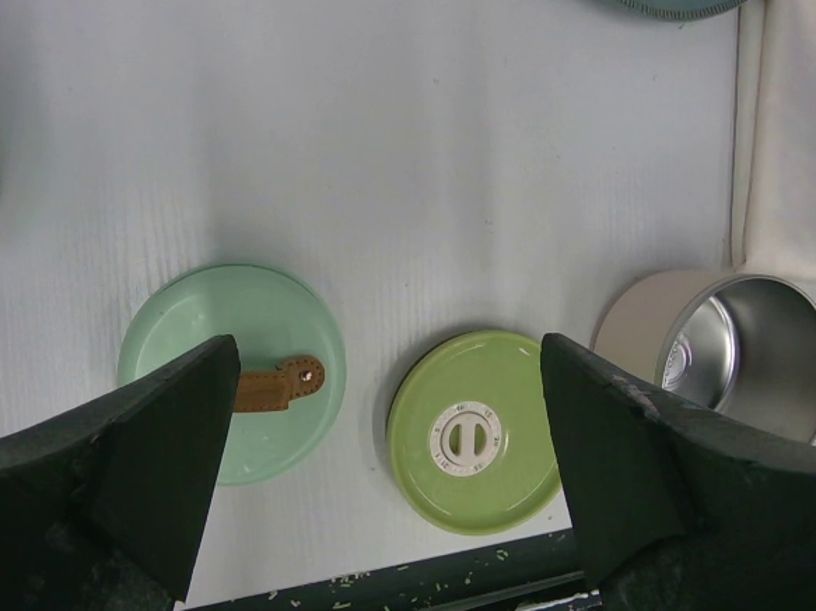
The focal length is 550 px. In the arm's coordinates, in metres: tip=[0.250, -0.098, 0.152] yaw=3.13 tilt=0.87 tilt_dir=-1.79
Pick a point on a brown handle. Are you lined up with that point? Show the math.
Brown handle: at (263, 390)
Going straight down, the gripper lands at: (323, 304)
Error right in the picture ≈ -0.031 m
Error up in the picture ≈ -0.035 m
Picture right, in the arm's axes = (cos(yaw), sin(yaw)) = (cos(3.13), sin(3.13)) = (-1.000, 0.012)
Picture up, in the arm's axes = (-sin(yaw), cos(yaw)) = (-0.012, -1.000)
Move = error right · picture right + error up · picture up = -0.031 · (-1.000, 0.012) + (-0.035) · (-0.012, -1.000) = (0.031, 0.035) m
New position = tip + move = (0.250, -0.098) + (0.031, 0.035) = (0.281, -0.063) m
Distance to move = √(0.031² + 0.035²) = 0.047 m
Lined up (within 0.02 m)? 0.047 ≥ 0.02, so no
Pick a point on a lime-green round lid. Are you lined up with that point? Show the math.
Lime-green round lid: at (472, 450)
Going straight down, the gripper lands at: (323, 304)
Error right in the picture ≈ 0.082 m
Error up in the picture ≈ -0.083 m
Picture right, in the arm's axes = (cos(yaw), sin(yaw)) = (cos(3.13), sin(3.13)) = (-1.000, 0.012)
Picture up, in the arm's axes = (-sin(yaw), cos(yaw)) = (-0.012, -1.000)
Move = error right · picture right + error up · picture up = 0.082 · (-1.000, 0.012) + (-0.083) · (-0.012, -1.000) = (-0.081, 0.084) m
New position = tip + move = (0.250, -0.098) + (-0.081, 0.084) = (0.169, -0.014) m
Distance to move = √((-0.081)² + 0.084²) = 0.117 m
Lined up (within 0.02 m)? 0.117 ≥ 0.02, so no
